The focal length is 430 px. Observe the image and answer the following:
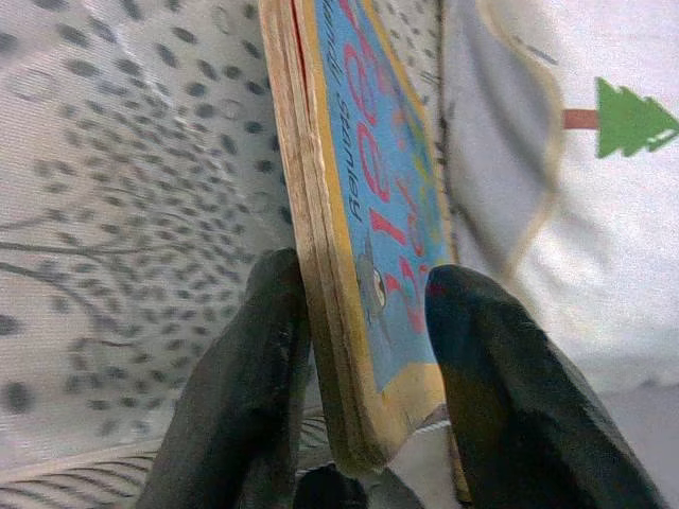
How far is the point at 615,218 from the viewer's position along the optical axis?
22.4cm

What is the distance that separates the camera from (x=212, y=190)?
5.87 inches

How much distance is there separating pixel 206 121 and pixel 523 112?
194 mm

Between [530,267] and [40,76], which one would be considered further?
[530,267]

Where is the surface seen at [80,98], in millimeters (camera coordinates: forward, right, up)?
(125, -75, 45)

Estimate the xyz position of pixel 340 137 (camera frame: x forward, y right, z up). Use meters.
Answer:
(0.108, 0.000, 0.029)

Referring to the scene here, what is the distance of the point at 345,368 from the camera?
0.09 meters

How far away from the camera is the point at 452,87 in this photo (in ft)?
0.95

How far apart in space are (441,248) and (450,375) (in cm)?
16.2

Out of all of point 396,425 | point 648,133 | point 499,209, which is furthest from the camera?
point 499,209

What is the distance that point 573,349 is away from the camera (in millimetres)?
237

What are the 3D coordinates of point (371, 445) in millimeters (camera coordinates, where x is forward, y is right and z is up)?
(84, 6, -38)

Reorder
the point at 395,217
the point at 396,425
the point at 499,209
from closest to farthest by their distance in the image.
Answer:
the point at 396,425 < the point at 395,217 < the point at 499,209

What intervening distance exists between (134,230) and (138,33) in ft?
0.21

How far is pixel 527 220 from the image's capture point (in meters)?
0.25

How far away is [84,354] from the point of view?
0.12m

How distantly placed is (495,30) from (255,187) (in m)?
0.21

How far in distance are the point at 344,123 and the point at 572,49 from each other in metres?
0.19

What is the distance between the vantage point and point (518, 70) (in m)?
0.26

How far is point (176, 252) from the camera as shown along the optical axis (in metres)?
0.14

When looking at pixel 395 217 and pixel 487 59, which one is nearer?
pixel 395 217

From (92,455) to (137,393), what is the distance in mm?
18

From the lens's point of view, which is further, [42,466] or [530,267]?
[530,267]
